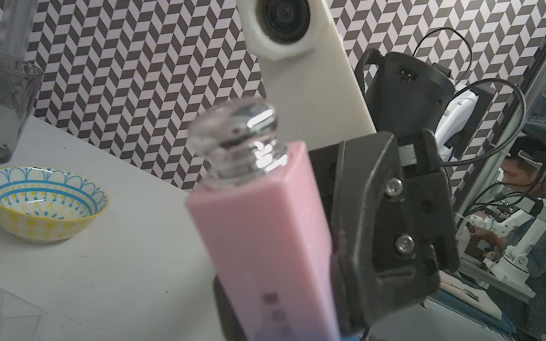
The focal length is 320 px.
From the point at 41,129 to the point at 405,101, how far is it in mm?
748

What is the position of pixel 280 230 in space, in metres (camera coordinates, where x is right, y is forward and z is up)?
(0.002, 0.062, -0.011)

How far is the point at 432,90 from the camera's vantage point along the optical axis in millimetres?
204

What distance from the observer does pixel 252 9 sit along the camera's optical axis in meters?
0.135

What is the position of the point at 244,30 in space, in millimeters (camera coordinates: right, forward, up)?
(-11, 139, 56)

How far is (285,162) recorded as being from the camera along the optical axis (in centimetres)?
6.5

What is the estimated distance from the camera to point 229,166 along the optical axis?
0.210 ft

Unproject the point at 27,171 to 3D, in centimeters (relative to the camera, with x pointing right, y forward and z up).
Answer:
(-31.7, 47.0, -0.2)

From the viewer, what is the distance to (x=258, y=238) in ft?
0.208

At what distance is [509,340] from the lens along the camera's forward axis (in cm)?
70.3

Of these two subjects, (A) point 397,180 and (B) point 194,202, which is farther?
(A) point 397,180

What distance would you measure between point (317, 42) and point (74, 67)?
30.46 inches

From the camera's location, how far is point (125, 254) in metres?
0.477

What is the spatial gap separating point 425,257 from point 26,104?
0.594 metres

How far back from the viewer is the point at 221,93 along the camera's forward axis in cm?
73.4

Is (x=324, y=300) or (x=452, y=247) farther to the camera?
(x=452, y=247)

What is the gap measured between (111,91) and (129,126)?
78 mm

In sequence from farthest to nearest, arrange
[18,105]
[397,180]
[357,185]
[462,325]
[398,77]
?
1. [462,325]
2. [18,105]
3. [398,77]
4. [397,180]
5. [357,185]

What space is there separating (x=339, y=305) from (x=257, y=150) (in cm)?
4.1

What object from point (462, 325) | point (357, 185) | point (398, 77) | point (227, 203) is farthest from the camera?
point (462, 325)

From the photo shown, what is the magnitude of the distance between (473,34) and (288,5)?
67.7cm

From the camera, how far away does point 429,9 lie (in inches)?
24.55

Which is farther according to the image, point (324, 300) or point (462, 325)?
point (462, 325)
